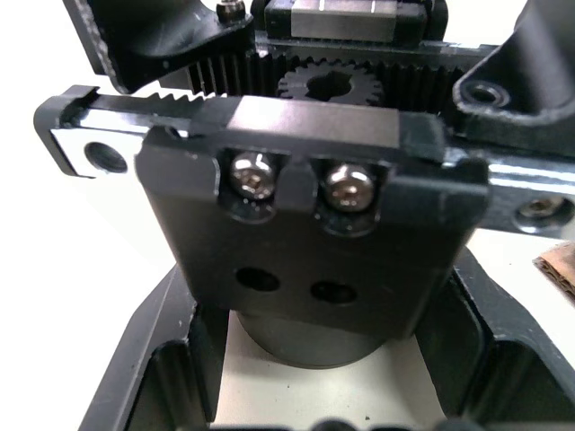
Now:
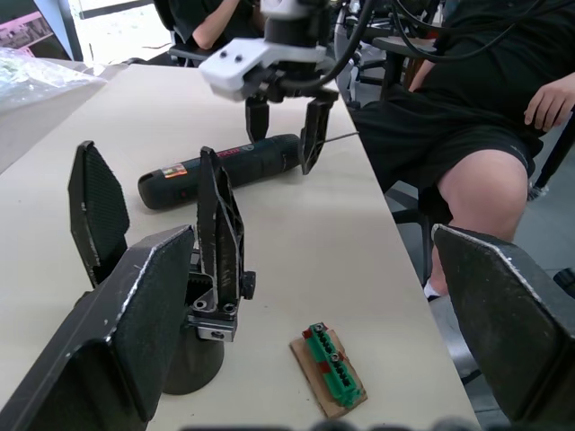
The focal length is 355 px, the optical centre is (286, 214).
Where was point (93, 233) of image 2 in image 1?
moved
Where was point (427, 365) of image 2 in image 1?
out of view
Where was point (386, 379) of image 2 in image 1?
out of view
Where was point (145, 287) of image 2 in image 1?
on the gripper
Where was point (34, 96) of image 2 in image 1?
out of view
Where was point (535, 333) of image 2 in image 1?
on the gripper
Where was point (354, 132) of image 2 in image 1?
out of view
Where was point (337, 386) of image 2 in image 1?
out of view
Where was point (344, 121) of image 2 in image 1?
out of view
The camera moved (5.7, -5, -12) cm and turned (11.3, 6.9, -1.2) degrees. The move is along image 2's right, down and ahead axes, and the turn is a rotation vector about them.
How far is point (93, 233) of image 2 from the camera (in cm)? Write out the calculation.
Match in image 1: it moved, so can't triangulate
Estimated depth ≈ 14.6 cm
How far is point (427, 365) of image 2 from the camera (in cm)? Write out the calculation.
Match in image 1: out of view, so can't triangulate
Estimated depth ≈ 21.8 cm
